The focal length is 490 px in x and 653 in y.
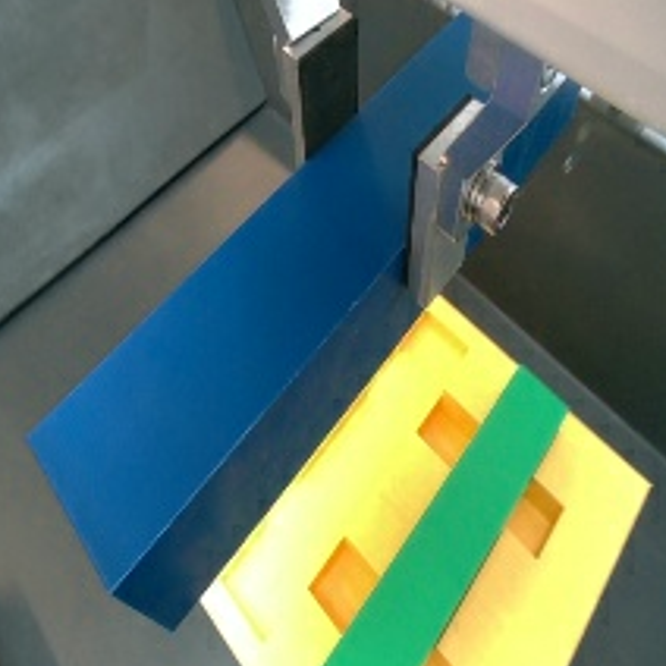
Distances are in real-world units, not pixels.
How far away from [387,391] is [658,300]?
0.605 feet

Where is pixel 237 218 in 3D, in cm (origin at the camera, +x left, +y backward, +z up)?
(9.4, -48.6, 8.5)

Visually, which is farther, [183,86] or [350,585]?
[183,86]

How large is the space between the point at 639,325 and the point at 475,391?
11.7 cm

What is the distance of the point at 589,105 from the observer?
0.281m

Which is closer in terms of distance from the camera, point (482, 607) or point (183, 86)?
point (482, 607)

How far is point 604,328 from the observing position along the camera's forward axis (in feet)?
1.152

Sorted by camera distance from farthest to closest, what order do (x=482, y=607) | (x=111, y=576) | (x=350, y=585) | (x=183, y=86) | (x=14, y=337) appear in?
1. (x=183, y=86)
2. (x=14, y=337)
3. (x=350, y=585)
4. (x=482, y=607)
5. (x=111, y=576)

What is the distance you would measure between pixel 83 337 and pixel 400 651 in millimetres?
336

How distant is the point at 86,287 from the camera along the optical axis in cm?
45.9

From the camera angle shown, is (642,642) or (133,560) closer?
(133,560)

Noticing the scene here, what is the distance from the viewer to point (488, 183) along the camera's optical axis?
120 millimetres

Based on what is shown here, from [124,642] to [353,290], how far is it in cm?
29.6

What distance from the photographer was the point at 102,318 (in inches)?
17.45

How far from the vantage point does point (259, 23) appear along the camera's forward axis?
1.649 ft

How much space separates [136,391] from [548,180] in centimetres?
29.3

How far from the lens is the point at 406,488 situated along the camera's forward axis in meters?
0.313

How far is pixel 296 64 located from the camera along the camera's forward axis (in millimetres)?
137

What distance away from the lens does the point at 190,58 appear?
50.9 cm

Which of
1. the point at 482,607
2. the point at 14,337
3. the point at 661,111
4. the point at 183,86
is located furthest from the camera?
the point at 183,86

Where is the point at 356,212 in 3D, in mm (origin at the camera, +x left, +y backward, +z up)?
(-7, -147, 27)

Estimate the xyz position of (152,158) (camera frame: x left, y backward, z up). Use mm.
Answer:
(182, -496, 132)
